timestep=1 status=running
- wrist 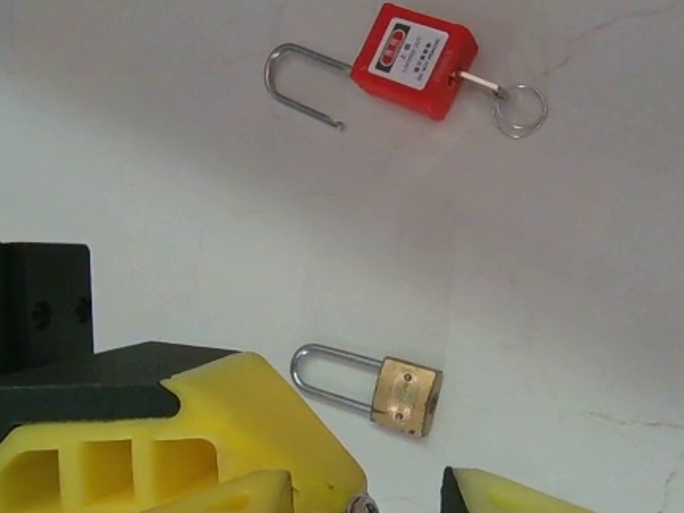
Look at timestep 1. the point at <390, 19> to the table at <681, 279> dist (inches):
7
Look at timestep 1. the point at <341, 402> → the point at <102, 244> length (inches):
7
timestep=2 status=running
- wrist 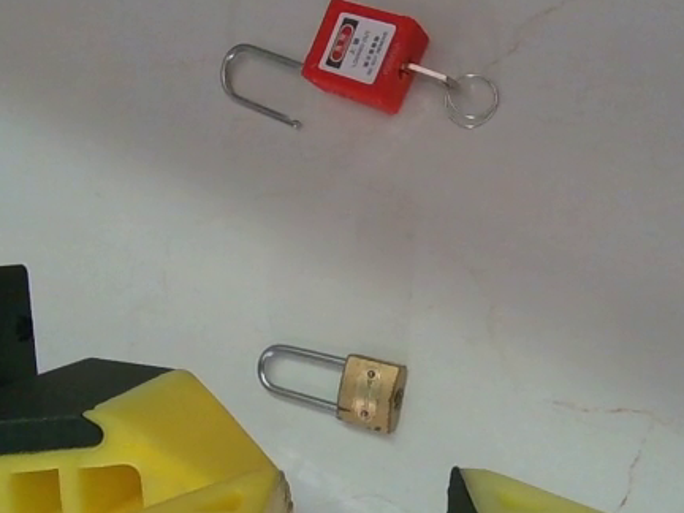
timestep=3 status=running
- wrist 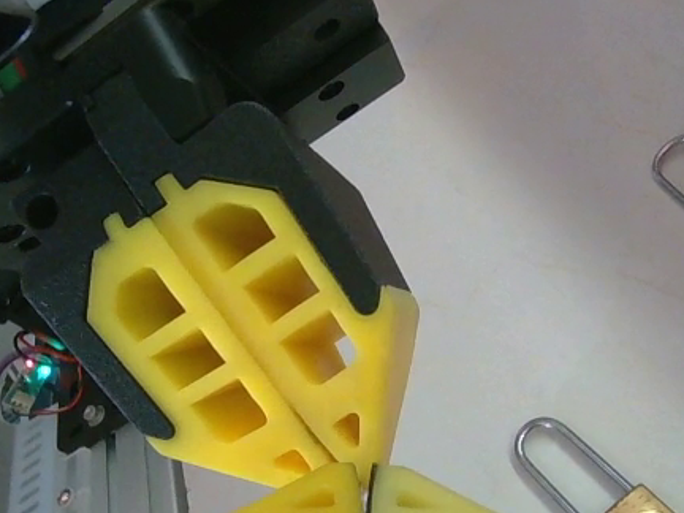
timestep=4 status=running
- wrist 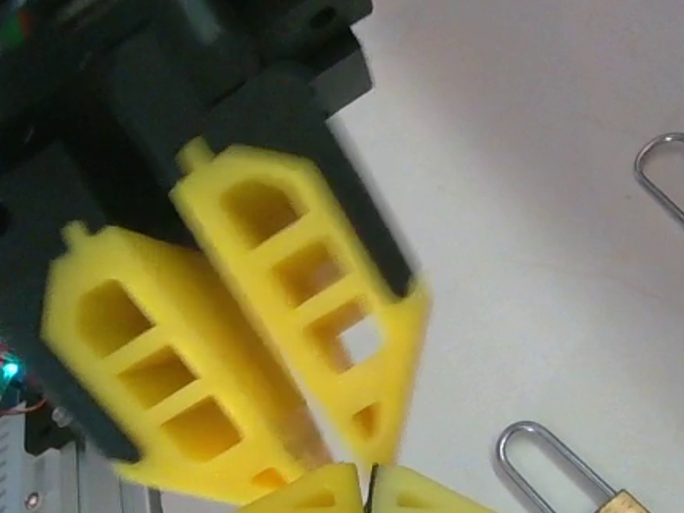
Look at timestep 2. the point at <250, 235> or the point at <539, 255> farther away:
point at <250, 235>
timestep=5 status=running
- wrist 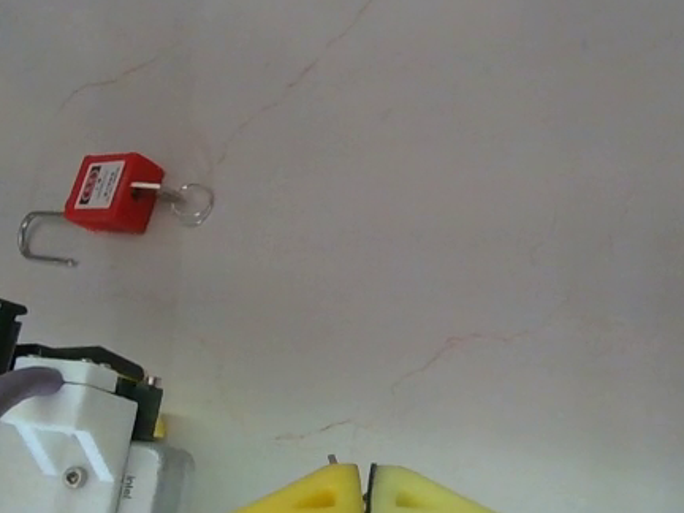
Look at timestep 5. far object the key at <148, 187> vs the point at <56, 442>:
key at <148, 187>
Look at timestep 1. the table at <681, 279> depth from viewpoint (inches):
9
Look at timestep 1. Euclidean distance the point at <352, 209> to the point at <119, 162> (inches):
6
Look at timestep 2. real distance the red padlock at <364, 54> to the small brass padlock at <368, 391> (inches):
6
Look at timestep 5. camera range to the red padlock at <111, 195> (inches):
13
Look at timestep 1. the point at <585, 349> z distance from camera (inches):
10
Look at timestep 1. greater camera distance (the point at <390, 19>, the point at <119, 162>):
point at <119, 162>
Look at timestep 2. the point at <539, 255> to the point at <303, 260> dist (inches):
4
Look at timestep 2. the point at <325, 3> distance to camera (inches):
12
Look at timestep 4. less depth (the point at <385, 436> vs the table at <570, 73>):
point at <385, 436>
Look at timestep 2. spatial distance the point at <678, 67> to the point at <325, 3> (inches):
6
